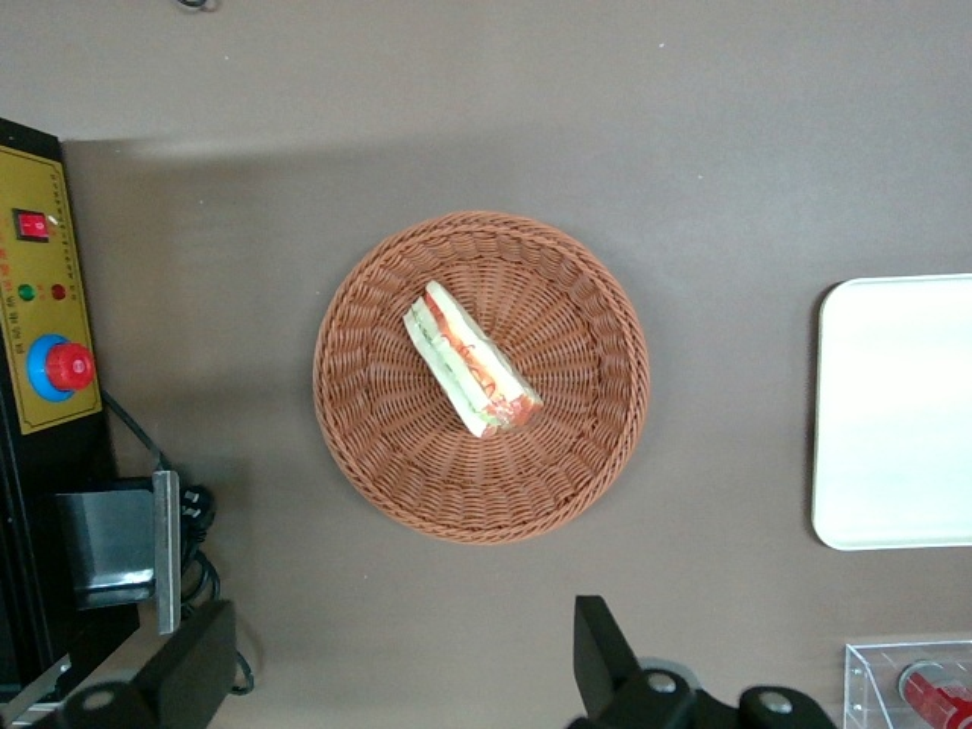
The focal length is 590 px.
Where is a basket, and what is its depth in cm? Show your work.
Location: (342, 366)
Opposite edges: (313, 377), (649, 377)
Apparent size = 649 − 313 = 336 px
Actual size ≈ 29.2 cm
Distance = focal length × actual size / apparent size = 590 × 29.2 / 336 = 51.3 cm
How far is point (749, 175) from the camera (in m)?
0.536
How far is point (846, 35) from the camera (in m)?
0.517
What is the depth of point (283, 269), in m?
0.556
